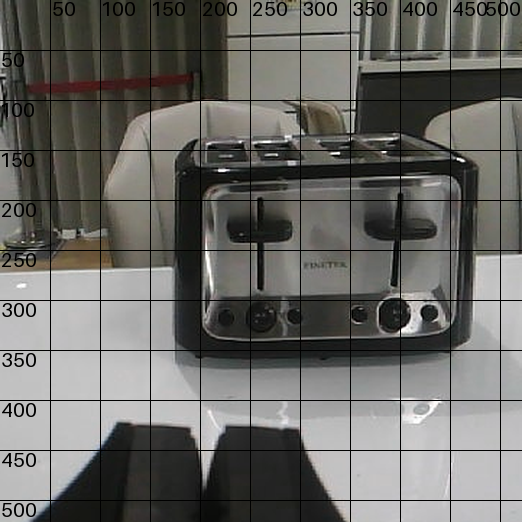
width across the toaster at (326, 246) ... 25 centimetres
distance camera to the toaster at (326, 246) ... 60 centimetres
